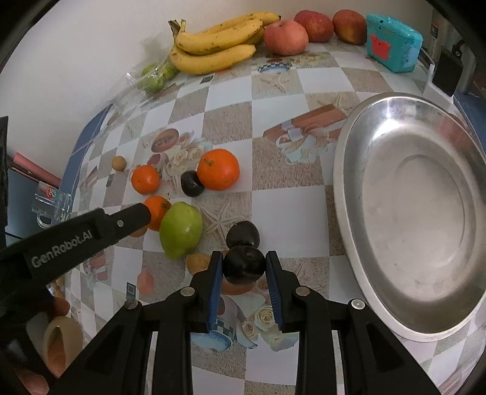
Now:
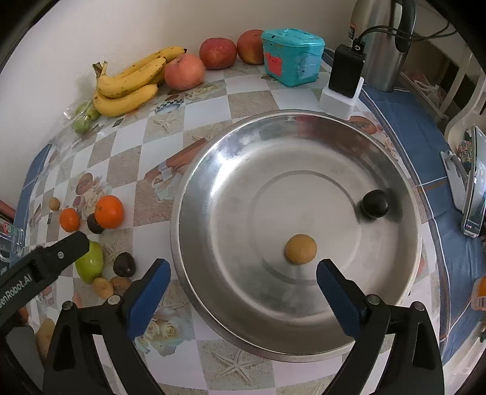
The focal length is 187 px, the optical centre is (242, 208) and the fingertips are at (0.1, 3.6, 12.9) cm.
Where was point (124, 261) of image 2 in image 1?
[246, 230]
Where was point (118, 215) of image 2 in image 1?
[234, 173]
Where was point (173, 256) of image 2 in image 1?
[338, 226]
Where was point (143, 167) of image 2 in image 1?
[258, 125]
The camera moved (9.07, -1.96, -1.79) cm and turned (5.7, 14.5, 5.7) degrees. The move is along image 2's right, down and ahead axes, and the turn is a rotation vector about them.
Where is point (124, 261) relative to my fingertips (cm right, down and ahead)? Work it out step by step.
In image 1: (246, 230)
Lens distortion: too large to triangulate
Depth by eye ≈ 15.6 cm
Right of the camera ≈ -11.9 cm
Down from the camera ≈ 5.3 cm
From the fingertips = (right, down, depth) − fingertips = (-11.9, 5.3, 15.6) − (0.1, 3.6, 12.9) = (-12.0, 1.7, 2.7) cm
Between the fingers? no
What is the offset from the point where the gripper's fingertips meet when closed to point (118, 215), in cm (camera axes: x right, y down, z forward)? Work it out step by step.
In image 1: (234, 173)
Lens distortion: too large to triangulate
Depth by eye ≈ 17.8 cm
Right of the camera ≈ -14.0 cm
Down from the camera ≈ 0.7 cm
From the fingertips = (right, down, depth) − fingertips = (-14.0, 0.7, 17.8) − (0.1, 3.6, 12.9) = (-14.1, -2.9, 4.9) cm
Between the fingers? no
